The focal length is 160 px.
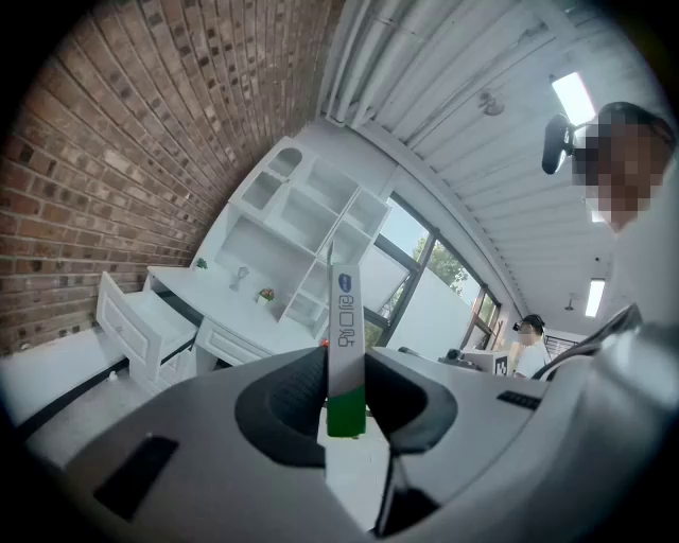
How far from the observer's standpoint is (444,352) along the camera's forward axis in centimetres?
211.4

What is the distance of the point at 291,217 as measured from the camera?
131.4 centimetres

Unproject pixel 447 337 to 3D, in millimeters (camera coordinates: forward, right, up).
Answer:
(2135, 1662, -1112)

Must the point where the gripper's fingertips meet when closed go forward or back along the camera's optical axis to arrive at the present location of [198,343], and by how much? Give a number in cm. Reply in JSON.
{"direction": "forward", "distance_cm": 46.5}

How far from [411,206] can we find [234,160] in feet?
6.718

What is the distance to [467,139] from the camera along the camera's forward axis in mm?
1210

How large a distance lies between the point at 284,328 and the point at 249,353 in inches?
17.66

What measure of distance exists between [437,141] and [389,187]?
84.6cm

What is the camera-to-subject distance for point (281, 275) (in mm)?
1393

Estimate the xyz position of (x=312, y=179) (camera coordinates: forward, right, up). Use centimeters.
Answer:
(136.7, -26.8, 81.3)

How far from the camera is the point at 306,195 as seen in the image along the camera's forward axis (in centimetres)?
118.6

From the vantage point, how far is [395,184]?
1756 millimetres

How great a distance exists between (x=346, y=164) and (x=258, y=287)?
5.191 ft

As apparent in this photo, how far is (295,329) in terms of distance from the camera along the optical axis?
1158 millimetres

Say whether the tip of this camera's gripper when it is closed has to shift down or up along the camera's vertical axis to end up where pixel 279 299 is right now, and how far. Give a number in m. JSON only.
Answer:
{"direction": "down", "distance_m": 0.239}

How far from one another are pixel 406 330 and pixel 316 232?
167.7 cm

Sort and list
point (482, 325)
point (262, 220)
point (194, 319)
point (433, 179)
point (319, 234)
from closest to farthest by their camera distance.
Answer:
point (194, 319) < point (262, 220) < point (319, 234) < point (433, 179) < point (482, 325)

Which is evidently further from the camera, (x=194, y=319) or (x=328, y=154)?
(x=328, y=154)

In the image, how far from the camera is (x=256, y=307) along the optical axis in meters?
1.161

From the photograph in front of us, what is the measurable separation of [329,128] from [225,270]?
6.393 feet

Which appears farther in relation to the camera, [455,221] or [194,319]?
[455,221]

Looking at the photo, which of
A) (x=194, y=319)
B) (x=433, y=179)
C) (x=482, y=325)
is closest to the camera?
(x=194, y=319)

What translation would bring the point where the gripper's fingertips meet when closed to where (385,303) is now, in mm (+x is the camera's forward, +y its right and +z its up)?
(1796, 537, -399)

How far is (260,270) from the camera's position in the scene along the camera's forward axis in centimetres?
135.4

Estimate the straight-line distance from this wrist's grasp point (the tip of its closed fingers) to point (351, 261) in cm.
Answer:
127.5

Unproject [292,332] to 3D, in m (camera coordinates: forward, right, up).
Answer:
(1.072, -0.350, -0.468)

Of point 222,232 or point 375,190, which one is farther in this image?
point 375,190
